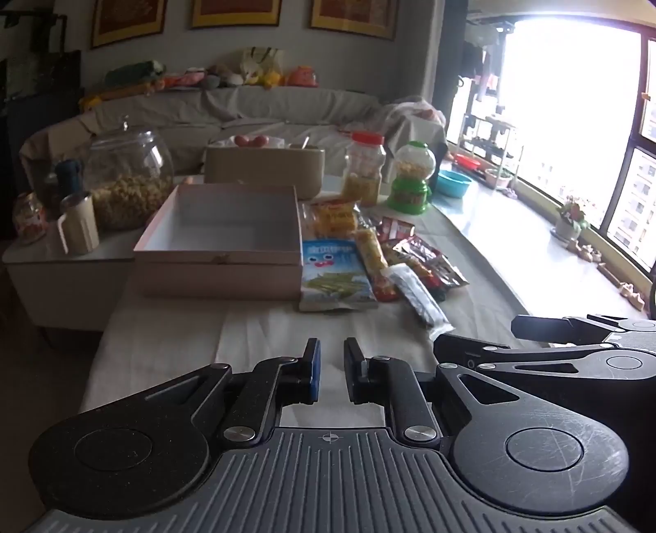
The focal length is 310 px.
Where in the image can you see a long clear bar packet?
(418, 295)

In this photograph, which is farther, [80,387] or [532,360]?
[80,387]

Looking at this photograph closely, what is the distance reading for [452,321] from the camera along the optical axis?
0.359 metres

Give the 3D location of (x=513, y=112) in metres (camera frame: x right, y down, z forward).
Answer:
(2.020, -1.758, 2.602)

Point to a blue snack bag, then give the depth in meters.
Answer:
[334, 275], 0.385 meters

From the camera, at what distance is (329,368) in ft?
0.931

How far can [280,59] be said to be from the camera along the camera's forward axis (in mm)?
1823

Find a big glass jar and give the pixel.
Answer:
(127,181)

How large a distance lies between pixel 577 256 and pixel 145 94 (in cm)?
355.1

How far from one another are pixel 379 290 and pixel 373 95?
83.45 inches

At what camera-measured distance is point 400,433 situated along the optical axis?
0.202ft

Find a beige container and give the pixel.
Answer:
(267, 168)

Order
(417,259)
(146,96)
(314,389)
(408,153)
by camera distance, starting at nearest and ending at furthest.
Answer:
(314,389)
(417,259)
(408,153)
(146,96)

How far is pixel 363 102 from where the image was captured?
2.002 meters

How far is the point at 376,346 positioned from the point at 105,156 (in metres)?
0.782

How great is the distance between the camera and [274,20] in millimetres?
1683

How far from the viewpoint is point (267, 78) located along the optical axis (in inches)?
71.54

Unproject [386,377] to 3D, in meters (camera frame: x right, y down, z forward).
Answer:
(0.019, 0.035, 0.097)

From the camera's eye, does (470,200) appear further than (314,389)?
Yes

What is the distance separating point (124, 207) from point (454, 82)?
2.248m

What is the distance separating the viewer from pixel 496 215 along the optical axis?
7.536ft
